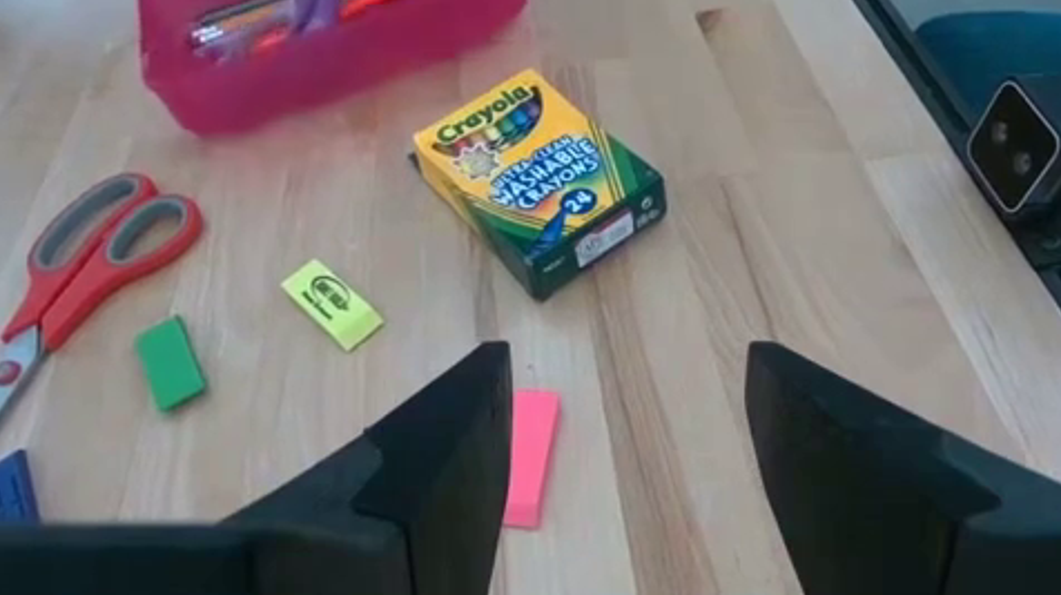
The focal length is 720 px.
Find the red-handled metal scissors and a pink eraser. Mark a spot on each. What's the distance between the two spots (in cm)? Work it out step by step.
Red-handled metal scissors: at (83, 259), depth ≈ 34.0 cm
Pink eraser: at (533, 402), depth ≈ 27.3 cm
Offset in the image plane ≈ 22.3 cm
Depth offset = 34.0 − 27.3 = 6.7 cm
Straight-line distance = √(offset in the image plane² + depth offset²) = √(22.3² + 6.7²) = 23.3 cm
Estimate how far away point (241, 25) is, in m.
0.43
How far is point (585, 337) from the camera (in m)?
0.29
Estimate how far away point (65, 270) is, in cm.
33.4
